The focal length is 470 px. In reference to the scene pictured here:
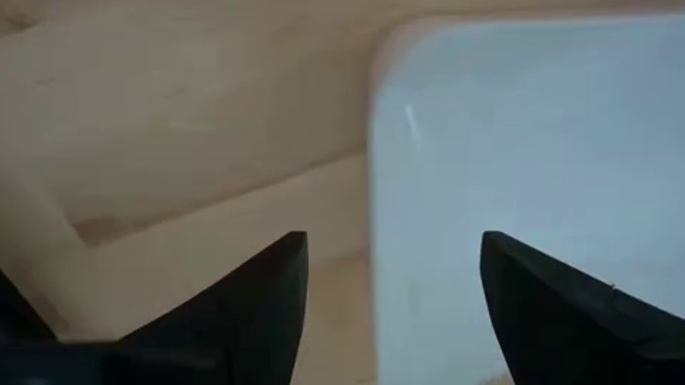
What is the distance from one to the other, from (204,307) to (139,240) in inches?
6.78

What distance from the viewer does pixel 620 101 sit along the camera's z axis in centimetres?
19.6

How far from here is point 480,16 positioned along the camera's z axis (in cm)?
18.0

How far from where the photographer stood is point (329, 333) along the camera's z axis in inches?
10.07

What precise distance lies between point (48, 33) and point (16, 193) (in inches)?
2.98

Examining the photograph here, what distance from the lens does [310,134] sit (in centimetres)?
20.1

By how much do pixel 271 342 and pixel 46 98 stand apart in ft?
0.552

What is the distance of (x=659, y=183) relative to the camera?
0.215m

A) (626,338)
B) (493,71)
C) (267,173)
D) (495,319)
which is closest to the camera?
(626,338)

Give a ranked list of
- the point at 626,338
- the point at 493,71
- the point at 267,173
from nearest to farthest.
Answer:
the point at 626,338
the point at 493,71
the point at 267,173

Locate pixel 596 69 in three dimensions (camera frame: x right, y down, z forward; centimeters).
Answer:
(10.6, -5.1, 18.9)

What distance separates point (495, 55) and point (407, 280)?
0.378 ft

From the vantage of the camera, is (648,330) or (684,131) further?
(684,131)

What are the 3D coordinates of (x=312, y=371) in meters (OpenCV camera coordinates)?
(-0.017, 0.101, 0.269)

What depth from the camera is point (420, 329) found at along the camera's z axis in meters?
0.251

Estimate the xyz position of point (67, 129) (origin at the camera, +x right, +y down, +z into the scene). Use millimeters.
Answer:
(-115, -27, 196)

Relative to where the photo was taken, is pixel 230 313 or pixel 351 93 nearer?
pixel 230 313

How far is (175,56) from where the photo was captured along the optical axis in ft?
0.603

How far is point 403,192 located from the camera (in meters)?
0.212

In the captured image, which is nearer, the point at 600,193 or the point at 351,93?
the point at 351,93

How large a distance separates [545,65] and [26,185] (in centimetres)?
22.8

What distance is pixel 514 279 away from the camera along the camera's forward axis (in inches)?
3.43

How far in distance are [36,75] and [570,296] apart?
7.99 inches
